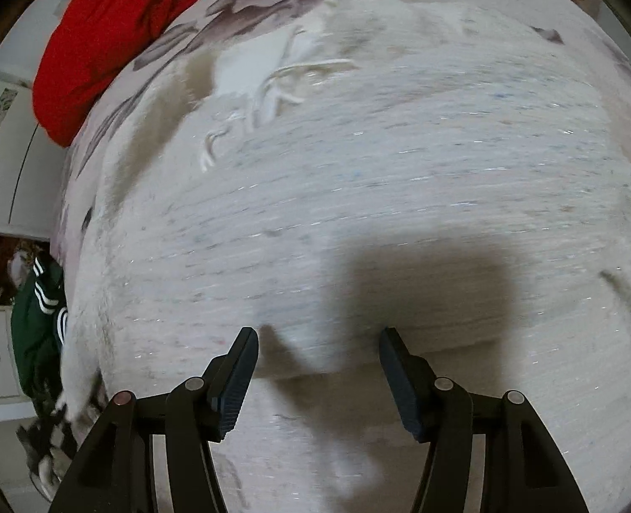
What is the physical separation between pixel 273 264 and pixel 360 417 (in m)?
0.08

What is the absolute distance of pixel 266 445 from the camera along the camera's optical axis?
113 mm

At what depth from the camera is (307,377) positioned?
0.365 feet

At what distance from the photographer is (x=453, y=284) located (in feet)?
0.31

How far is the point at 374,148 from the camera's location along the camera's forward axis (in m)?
0.11

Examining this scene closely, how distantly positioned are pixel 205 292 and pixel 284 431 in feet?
0.28

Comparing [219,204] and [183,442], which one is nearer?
[183,442]

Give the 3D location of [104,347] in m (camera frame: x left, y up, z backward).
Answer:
(0.189, -0.079, -0.161)

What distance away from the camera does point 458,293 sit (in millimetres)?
95

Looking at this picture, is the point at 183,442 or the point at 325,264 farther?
the point at 325,264

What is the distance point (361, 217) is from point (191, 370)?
12.8 cm

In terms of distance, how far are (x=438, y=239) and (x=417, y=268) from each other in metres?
0.01

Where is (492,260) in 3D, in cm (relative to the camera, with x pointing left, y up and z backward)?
(-7.4, -0.1, -9.0)

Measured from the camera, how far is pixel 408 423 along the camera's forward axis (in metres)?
0.07

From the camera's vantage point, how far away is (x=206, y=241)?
136mm

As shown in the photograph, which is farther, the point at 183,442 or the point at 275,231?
the point at 275,231

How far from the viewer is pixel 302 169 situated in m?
0.12
